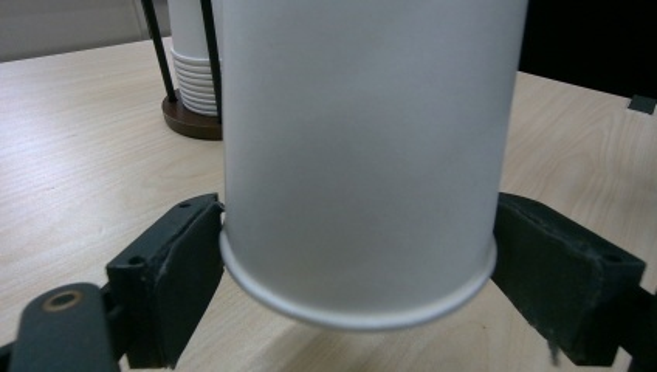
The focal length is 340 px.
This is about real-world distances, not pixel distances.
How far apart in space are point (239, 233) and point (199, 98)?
0.698ft

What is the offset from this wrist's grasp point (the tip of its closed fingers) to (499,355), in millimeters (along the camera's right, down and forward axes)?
(58, 61, 20)

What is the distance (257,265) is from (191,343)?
0.09 m

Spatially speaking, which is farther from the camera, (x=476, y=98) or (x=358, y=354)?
(x=358, y=354)

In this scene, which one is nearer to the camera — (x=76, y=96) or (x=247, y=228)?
(x=247, y=228)

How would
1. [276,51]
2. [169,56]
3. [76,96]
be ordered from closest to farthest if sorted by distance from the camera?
1. [276,51]
2. [76,96]
3. [169,56]

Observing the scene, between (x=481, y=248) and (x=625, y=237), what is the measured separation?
183mm

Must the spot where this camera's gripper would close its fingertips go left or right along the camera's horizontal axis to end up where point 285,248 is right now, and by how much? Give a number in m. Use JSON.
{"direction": "left", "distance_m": 0.019}

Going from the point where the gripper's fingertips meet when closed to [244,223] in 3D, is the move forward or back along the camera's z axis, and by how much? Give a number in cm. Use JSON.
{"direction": "back", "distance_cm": 4.1}

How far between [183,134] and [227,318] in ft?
0.55

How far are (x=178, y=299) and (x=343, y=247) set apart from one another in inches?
1.48

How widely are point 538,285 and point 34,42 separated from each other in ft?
5.35

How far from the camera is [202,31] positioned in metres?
0.23

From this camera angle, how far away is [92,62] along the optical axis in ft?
1.29

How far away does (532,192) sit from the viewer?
0.22m

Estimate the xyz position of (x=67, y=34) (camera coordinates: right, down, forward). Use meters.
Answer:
(-0.955, -0.554, 1.224)

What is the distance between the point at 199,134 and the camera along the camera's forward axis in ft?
0.83

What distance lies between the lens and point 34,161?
22.5 cm

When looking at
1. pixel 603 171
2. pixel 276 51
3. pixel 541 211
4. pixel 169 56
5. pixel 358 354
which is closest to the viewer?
pixel 276 51

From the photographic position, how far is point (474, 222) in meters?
0.07

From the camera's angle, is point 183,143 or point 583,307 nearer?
point 583,307

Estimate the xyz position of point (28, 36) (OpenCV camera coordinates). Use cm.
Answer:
(-103.7, -51.8, 116.0)

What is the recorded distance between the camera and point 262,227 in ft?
0.22

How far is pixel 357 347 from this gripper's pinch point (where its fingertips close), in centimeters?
6.1

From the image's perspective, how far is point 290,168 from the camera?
60 mm

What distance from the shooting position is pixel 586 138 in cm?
29.2

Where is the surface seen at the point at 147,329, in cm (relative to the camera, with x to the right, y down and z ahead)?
(-3.4, 2.8, 6.4)
